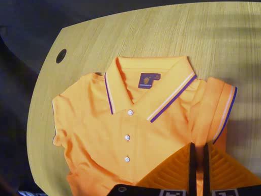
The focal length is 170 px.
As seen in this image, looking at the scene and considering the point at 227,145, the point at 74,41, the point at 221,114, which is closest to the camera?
the point at 221,114

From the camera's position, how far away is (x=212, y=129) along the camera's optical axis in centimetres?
13.0

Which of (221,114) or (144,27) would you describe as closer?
(221,114)

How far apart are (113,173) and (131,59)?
0.775ft

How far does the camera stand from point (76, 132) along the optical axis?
33.4cm

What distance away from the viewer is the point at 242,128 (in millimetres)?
167

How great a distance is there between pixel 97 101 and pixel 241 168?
279 millimetres

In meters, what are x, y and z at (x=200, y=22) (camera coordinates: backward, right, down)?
(-0.244, 0.118, -0.156)

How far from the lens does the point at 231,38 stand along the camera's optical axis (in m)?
0.20

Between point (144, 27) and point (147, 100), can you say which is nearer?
point (147, 100)

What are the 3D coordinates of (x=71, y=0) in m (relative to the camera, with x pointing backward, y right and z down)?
(-0.365, -0.200, -0.281)

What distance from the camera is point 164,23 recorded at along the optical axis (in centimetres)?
28.9

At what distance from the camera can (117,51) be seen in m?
0.33

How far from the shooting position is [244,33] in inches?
7.56

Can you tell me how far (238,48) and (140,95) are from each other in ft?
0.59

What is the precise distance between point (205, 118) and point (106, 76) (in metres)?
0.23

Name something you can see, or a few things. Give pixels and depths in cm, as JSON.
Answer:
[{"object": "orange polo shirt", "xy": [113, 128], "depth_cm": 28.2}]

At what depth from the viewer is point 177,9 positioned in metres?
0.28
